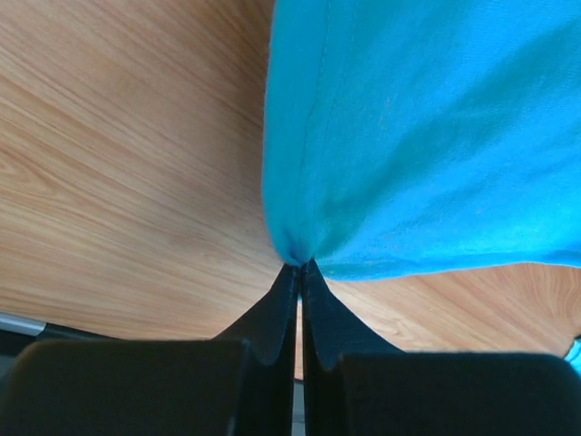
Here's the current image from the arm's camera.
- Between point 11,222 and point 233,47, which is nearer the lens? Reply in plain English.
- In the comparison between point 233,47 and point 11,222, the closer to the camera is point 233,47.
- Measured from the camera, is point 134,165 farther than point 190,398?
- yes
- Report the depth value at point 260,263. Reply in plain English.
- The image puts point 260,263 at a depth of 147 mm.
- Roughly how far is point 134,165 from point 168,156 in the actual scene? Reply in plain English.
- Measured point to point, point 134,165 and point 168,156 are 10 mm apart.
